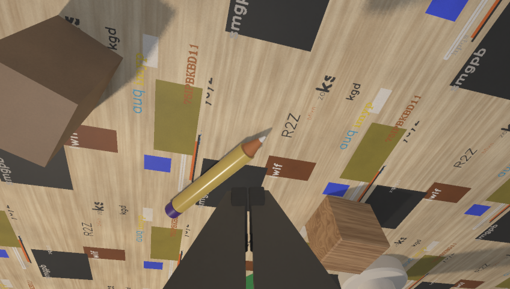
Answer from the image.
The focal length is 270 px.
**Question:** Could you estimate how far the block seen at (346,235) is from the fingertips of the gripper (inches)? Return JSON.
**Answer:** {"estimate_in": 6.7}

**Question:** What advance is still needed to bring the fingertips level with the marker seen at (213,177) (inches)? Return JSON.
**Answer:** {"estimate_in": 4.1}

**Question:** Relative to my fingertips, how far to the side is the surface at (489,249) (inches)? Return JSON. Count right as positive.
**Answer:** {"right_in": 12.8}

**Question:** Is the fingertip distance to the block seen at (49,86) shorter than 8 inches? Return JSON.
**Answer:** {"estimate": true}

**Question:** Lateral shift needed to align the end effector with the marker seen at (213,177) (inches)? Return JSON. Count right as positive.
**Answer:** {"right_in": -1.2}

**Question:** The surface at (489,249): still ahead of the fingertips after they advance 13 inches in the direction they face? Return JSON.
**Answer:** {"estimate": false}

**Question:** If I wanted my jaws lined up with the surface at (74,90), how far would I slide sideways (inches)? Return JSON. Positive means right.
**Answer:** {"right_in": -3.5}

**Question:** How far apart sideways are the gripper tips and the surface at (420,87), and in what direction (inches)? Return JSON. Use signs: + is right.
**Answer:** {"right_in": 5.4}

